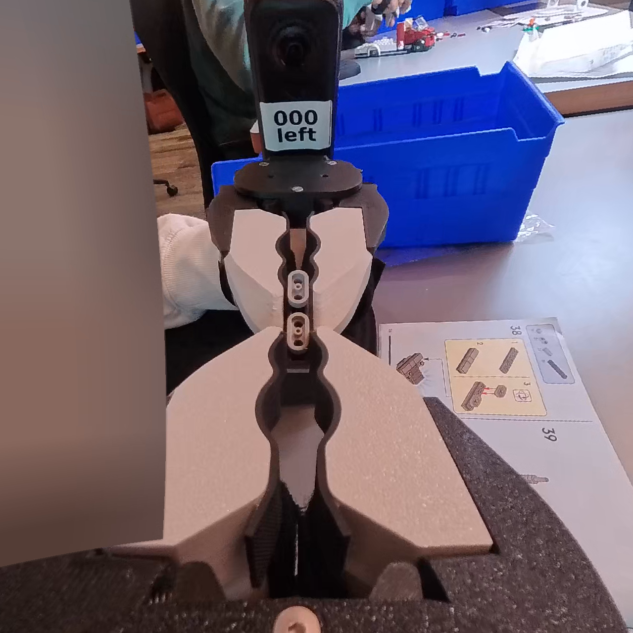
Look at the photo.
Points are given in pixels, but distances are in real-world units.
<question>What's the distance between point (601, 346) and point (521, 290)? A rough figure will do. Tell me briefly.</question>
<answer>Approximately 75 millimeters.</answer>
<question>Compare the depth of point (311, 290) and point (529, 460); which is closer to the camera? Answer in a sentence.</question>
<answer>Point (311, 290) is closer to the camera.</answer>
<question>Is point (469, 320) in excess of 620 millimeters from the lens? True or false?</question>
<answer>false</answer>
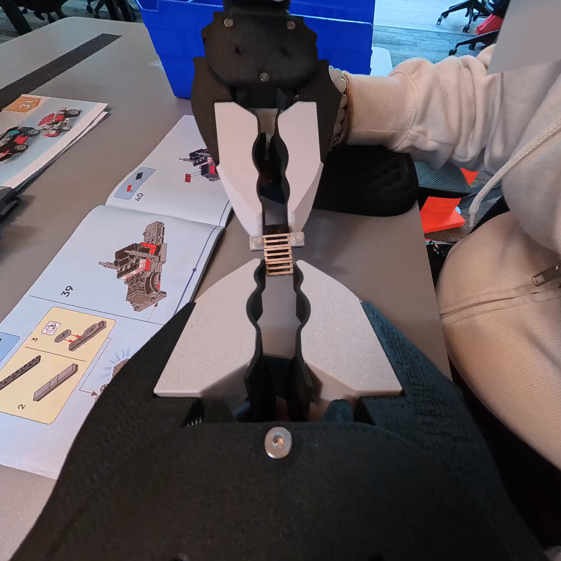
<question>What's the distance between the blue bin at (334, 45) and the black padded pouch at (364, 182)? A rough figure will do. Tell me briefly.</question>
<answer>Approximately 172 millimeters.</answer>
<question>Compare the depth of the open instruction booklet at (121, 258) and the small lego sub-assembly at (278, 253); which is closer to the camera? Answer in a sentence.</question>
<answer>The small lego sub-assembly is closer to the camera.</answer>
<question>Is the black padded pouch at (364, 182) in excess of 100 millimeters from the lens? True or false?</question>
<answer>true</answer>
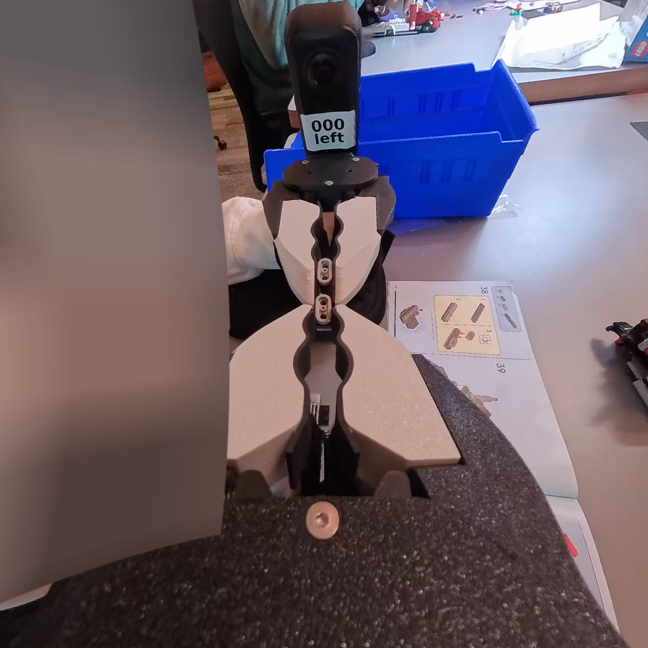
<question>What's the distance between the blue bin at (445, 143) and the open instruction booklet at (464, 317)? A rough figure will do. Tell me briefly.</question>
<answer>Approximately 177 millimeters.</answer>
<question>Compare the depth of point (581, 506) and point (569, 291); which is closer to the camera? Answer in a sentence.</question>
<answer>Point (581, 506) is closer to the camera.</answer>
<question>Is the open instruction booklet at (464, 317) in excess of 700 millimeters from the lens? True or false?</question>
<answer>false</answer>
